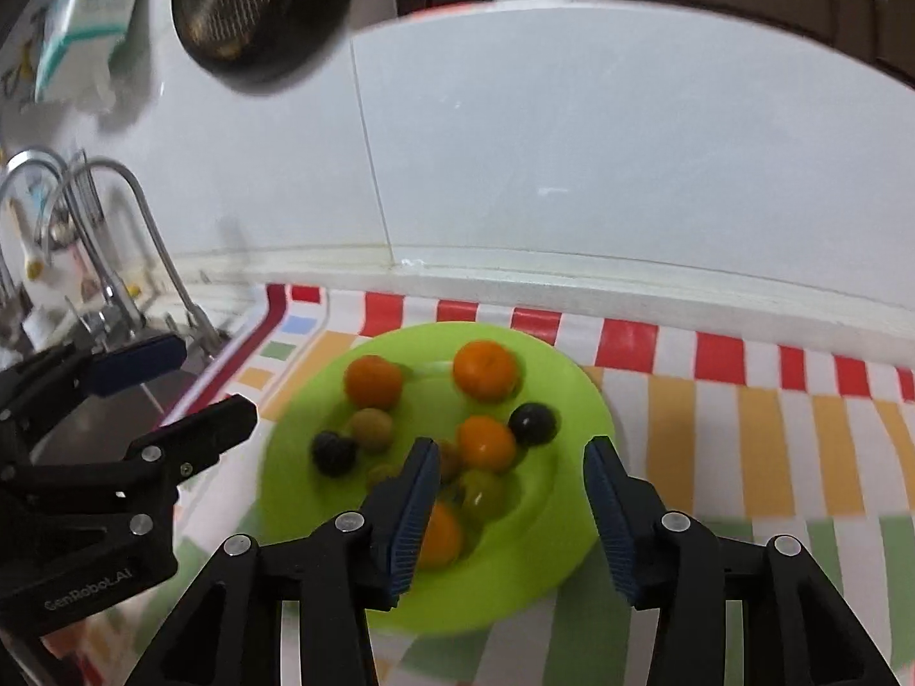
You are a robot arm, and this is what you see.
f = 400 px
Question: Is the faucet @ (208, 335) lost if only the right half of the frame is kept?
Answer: yes

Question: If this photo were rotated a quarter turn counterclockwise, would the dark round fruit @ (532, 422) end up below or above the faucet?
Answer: above

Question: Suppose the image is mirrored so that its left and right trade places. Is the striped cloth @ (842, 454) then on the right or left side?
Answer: left

